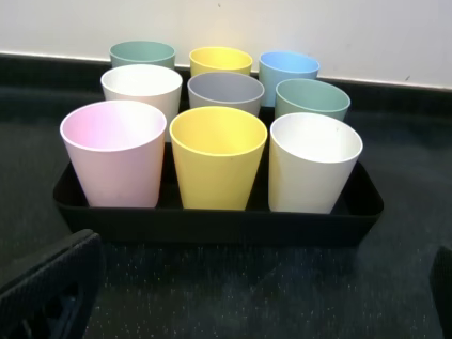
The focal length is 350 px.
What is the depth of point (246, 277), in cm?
26.3
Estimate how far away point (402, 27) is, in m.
0.461
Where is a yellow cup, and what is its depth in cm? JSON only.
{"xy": [219, 135], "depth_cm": 29.4}
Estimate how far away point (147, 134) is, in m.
0.292
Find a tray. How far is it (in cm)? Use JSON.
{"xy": [167, 224], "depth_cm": 26.6}
